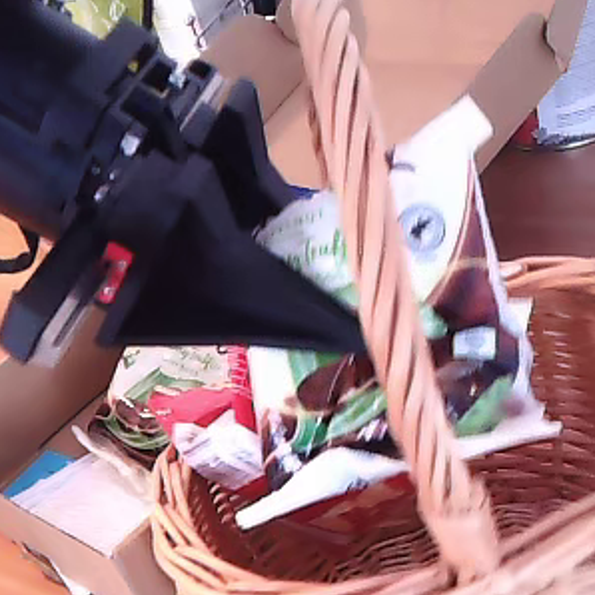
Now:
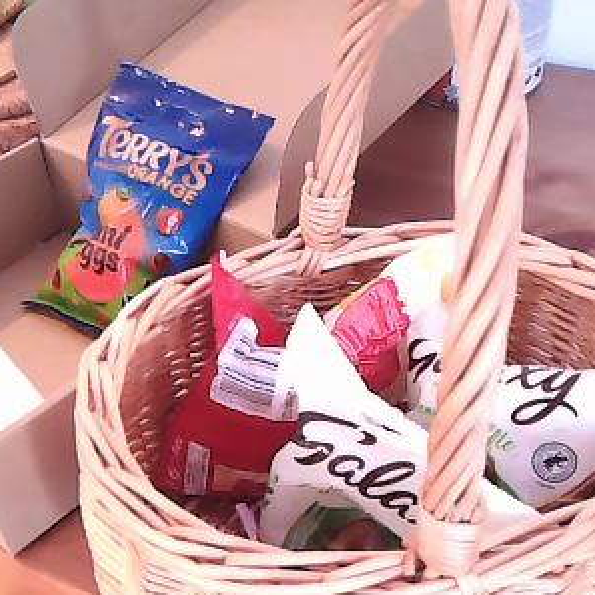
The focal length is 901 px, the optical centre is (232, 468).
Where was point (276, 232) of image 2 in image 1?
hidden
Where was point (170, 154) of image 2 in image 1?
hidden
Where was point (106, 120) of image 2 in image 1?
hidden
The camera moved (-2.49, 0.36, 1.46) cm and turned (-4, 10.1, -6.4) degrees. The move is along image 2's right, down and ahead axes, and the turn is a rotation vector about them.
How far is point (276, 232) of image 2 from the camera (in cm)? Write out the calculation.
Match in image 1: hidden, so can't triangulate
Depth by eye: about 45.8 cm
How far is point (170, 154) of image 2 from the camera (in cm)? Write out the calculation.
Match in image 1: hidden, so can't triangulate
Depth by eye: about 49.5 cm
